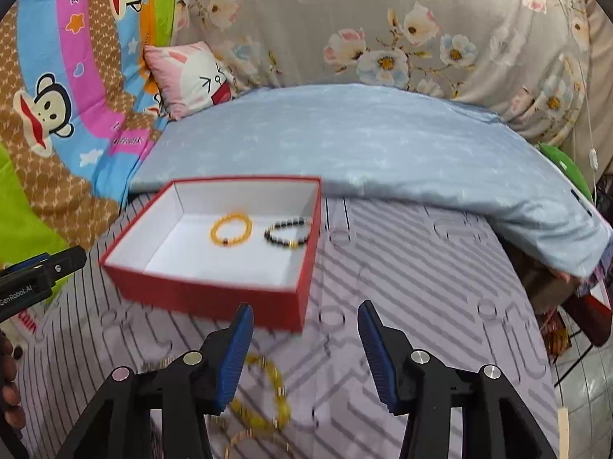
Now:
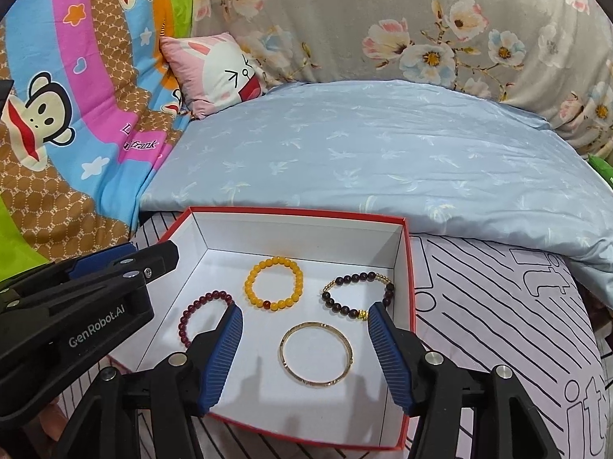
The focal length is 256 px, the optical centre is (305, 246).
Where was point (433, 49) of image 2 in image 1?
[388, 55]
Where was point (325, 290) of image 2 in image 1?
[267, 231]
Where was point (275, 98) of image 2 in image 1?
[242, 102]
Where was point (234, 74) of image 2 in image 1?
[207, 80]
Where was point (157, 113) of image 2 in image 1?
[140, 115]
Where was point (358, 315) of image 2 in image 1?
[289, 245]
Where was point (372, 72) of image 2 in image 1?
[331, 76]
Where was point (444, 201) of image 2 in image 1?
[363, 171]
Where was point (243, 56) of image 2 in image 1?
[216, 64]
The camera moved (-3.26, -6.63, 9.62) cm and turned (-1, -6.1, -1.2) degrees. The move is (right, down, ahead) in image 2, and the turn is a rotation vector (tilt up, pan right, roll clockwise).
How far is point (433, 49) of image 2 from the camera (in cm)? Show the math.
Same point in image 1: (388, 55)
Lens distortion: too large to triangulate
Depth by eye ≈ 62.4 cm
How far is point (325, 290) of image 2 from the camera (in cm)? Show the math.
Same point in image 1: (267, 231)
Lens distortion: small
Without the rotation = (267, 231) rotated by (1, 6.1, 1.2) degrees = (295, 226)
Disparity in y = 226 - 290 = -64 px
Pixels from centre = 226 - 246 = -20 px
Depth = (focal length × move down - pixels from centre × move ahead) / disparity = (256 × (-6.63) - (-20) × 9.62) / (-64) = (-1697.28 - (-192.4)) / (-64) = -1504.88 / (-64) = 23.5 cm
